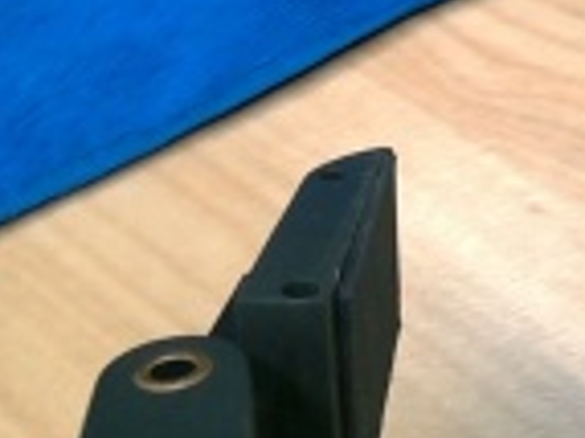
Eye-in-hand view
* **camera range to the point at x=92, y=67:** 18.2cm
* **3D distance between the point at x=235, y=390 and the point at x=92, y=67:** 12.4cm
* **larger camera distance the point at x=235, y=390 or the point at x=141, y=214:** the point at x=141, y=214
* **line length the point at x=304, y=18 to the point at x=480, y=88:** 4.0cm
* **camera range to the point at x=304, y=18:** 17.8cm
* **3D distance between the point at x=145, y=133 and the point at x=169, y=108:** 0.7cm
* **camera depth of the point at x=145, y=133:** 16.9cm
